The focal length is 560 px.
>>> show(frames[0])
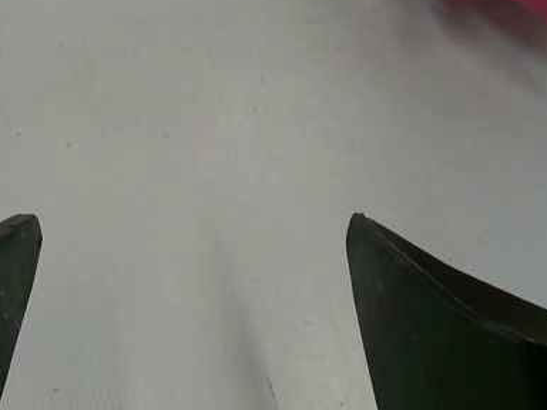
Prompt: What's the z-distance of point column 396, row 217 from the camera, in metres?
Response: 0.348

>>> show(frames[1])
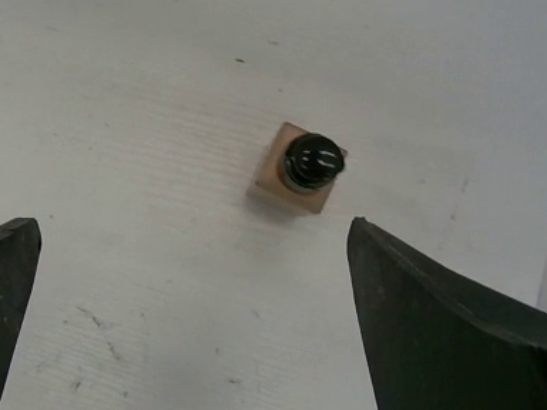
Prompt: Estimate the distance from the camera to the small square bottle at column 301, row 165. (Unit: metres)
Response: 0.217

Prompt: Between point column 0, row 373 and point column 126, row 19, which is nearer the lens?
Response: point column 0, row 373

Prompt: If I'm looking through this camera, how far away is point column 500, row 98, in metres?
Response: 0.323

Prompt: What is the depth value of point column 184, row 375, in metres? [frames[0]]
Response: 0.308

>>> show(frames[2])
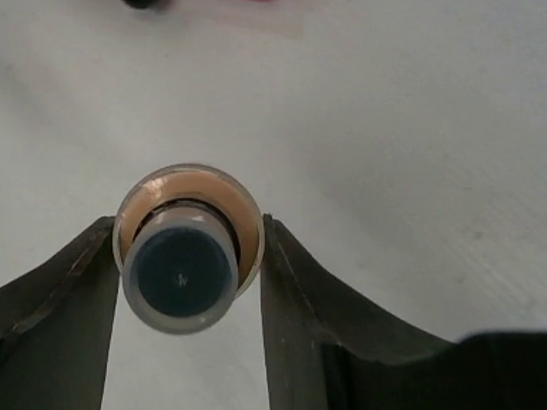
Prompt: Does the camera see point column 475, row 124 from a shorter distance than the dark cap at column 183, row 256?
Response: no

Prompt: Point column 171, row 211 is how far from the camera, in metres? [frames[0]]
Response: 0.345

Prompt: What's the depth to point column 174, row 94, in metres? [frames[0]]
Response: 0.378

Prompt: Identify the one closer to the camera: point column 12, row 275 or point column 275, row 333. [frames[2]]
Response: point column 275, row 333

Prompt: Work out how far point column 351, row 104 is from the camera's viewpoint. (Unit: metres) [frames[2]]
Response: 0.309

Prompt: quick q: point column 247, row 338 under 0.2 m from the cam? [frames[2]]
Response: no

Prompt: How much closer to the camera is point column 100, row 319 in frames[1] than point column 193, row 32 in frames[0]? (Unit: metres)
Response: 0.106

